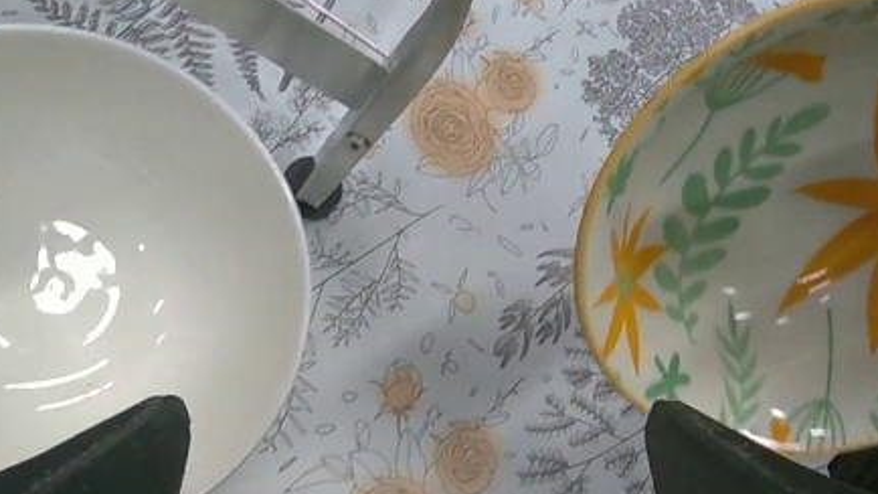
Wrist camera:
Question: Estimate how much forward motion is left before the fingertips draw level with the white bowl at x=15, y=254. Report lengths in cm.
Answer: 7.8cm forward.

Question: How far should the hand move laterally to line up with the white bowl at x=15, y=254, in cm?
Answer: My estimate is 11.6cm left.

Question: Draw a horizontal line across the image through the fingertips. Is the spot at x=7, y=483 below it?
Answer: Yes.

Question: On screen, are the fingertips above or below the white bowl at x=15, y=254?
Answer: The fingertips appear below the white bowl at x=15, y=254 in the image.

